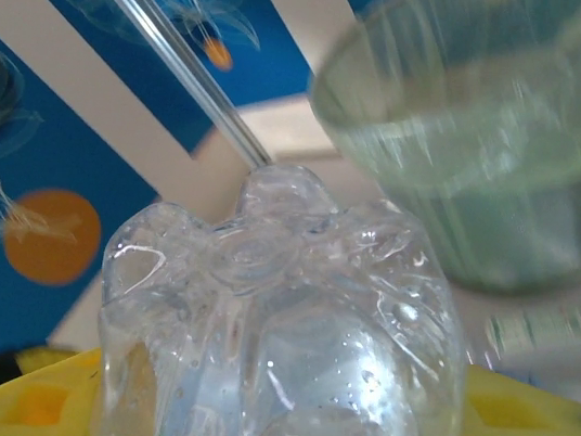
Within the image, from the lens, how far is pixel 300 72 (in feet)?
2.47

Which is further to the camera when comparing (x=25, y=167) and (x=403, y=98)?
(x=25, y=167)

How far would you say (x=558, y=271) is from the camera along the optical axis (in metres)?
0.43

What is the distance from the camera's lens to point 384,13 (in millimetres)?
475

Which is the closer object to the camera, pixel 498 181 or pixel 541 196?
pixel 498 181

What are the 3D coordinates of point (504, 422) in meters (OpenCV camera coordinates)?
(0.036, 0.035, 0.073)

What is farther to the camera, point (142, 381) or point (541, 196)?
point (541, 196)

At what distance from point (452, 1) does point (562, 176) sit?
25.2cm

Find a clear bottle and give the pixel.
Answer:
(275, 316)

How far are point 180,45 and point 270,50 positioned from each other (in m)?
0.21

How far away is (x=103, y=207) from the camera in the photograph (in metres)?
0.77

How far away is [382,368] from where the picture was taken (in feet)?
0.24

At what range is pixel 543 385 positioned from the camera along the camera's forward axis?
364 millimetres

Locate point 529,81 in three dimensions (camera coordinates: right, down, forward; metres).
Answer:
(0.147, -0.084, 0.267)

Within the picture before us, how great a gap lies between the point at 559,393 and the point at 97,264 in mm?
710

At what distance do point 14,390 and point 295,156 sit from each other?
0.90 m

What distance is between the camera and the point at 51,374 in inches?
2.90

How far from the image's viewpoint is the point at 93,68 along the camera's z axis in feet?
2.44
